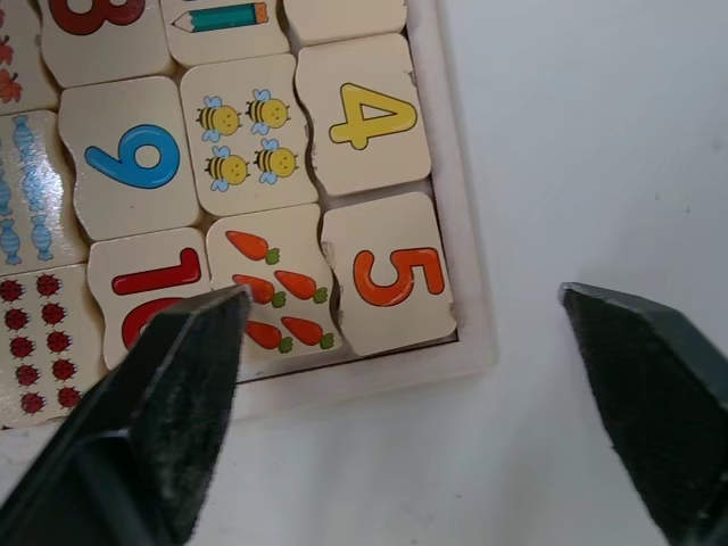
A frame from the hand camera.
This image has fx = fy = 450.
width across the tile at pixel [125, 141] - 2.5 centimeters
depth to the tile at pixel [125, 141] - 10.2 centimeters
